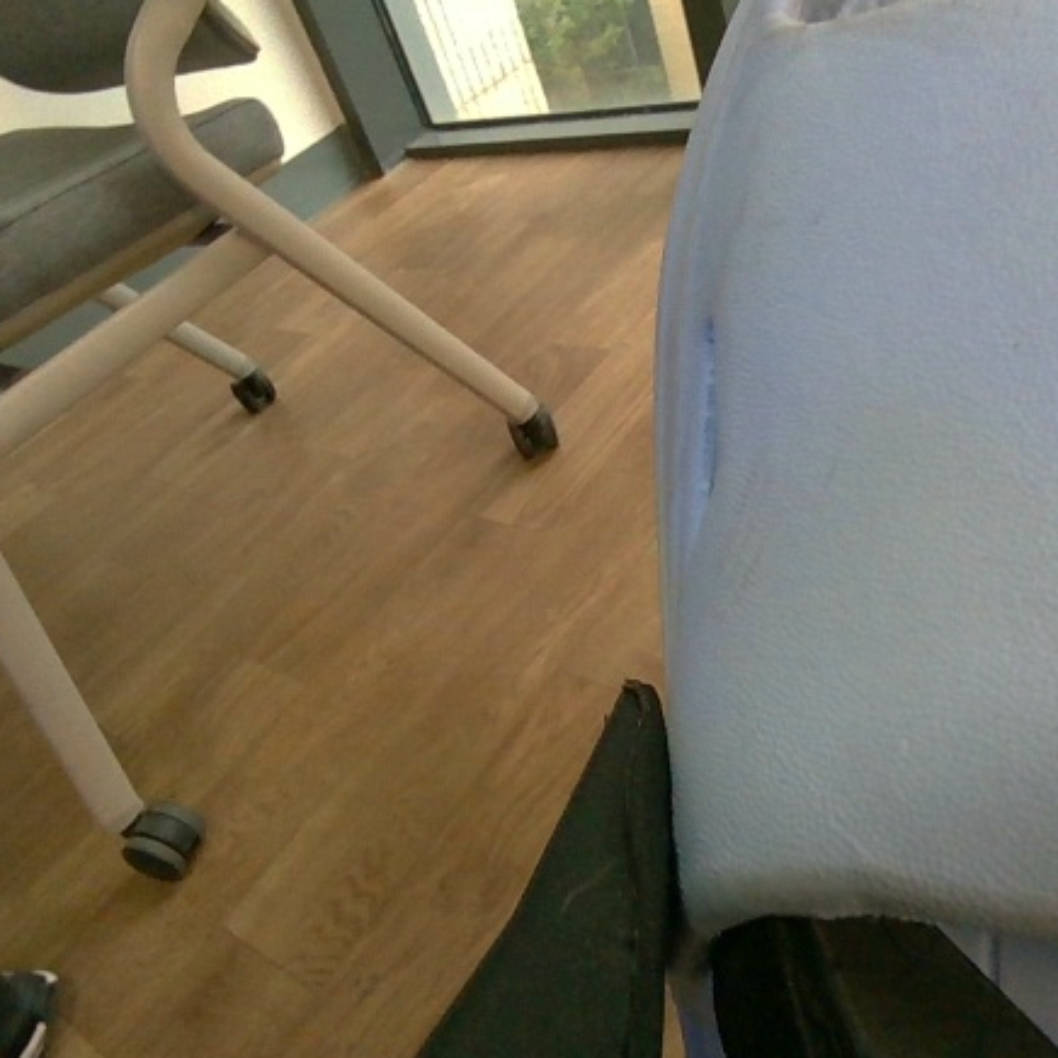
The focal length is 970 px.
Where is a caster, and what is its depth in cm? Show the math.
Location: (163, 843)
Endpoints: (131, 824), (193, 853)
Size in the image = √((193 − 131)² + (853 − 824)²) = 68 px
Actual size ≈ 5.1 cm
Distance from the camera = focal length × actual size ÷ size in the image = 970 × 5.1 ÷ 68 = 72.8 cm
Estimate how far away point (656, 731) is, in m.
0.080
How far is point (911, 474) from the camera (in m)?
0.068
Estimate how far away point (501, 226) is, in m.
1.603
